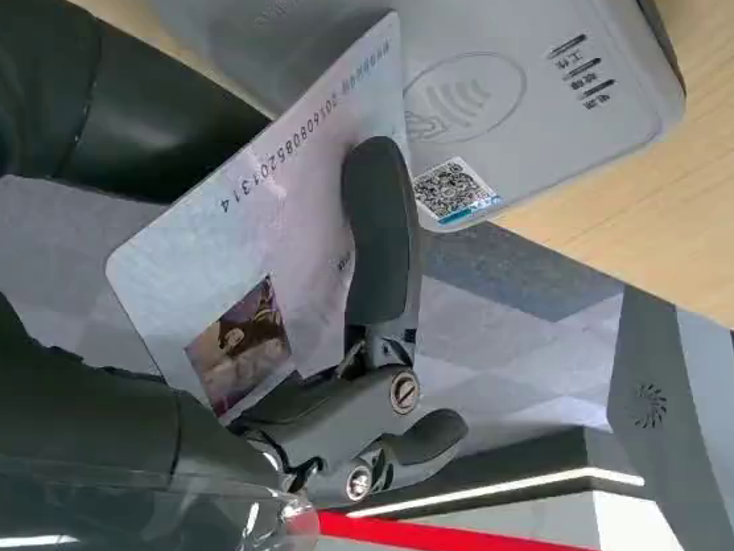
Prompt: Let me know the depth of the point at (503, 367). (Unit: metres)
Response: 2.42 metres

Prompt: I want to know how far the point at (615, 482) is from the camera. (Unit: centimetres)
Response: 314 centimetres

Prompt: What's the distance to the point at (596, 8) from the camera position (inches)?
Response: 5 inches

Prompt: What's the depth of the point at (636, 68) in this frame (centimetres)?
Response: 13 centimetres

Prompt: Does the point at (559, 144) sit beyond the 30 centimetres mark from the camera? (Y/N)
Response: N

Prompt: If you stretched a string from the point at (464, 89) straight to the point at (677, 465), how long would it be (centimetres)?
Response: 118 centimetres

